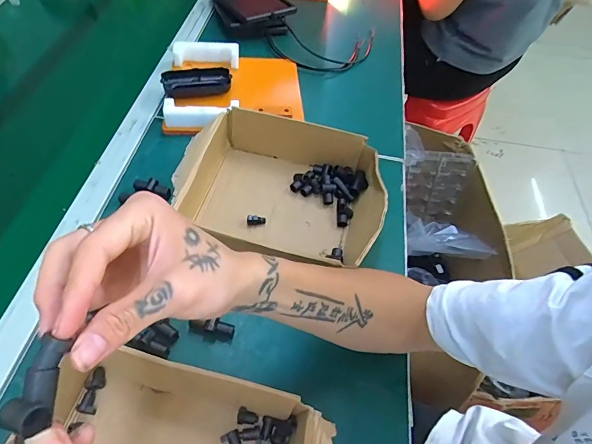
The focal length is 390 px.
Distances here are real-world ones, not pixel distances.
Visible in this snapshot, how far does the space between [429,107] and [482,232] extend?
0.387 metres

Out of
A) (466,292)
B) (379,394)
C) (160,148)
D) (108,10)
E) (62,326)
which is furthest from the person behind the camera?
(108,10)

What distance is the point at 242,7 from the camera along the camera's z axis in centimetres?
81.5

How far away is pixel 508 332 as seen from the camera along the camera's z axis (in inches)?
12.82

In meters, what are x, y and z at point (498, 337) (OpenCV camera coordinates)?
(0.162, 0.093, 0.332)

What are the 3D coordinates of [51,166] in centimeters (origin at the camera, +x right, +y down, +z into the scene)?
(-83.5, -19.1, 126.1)

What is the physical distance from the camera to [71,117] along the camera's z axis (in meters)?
1.228

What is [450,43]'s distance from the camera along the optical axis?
37.94 inches

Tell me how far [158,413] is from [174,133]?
0.394 m

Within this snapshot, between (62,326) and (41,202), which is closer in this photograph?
(62,326)

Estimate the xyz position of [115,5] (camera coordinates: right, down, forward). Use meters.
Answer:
(-0.571, -0.682, 1.183)

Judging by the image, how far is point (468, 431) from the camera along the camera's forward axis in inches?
20.65

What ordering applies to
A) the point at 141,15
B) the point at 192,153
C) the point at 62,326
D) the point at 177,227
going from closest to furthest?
the point at 62,326 → the point at 177,227 → the point at 192,153 → the point at 141,15

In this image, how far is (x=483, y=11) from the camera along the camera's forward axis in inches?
34.85

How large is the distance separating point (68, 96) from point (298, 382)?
1206mm

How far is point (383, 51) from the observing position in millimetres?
789

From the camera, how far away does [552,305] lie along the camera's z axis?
30.4cm

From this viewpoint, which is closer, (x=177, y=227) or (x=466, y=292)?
(x=177, y=227)

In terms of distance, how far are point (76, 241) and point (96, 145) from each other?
127.5 cm

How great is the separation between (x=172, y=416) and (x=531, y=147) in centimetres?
176.0

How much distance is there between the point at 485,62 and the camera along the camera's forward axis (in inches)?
38.67

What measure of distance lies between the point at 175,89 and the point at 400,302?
0.485 metres

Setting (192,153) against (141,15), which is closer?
(192,153)
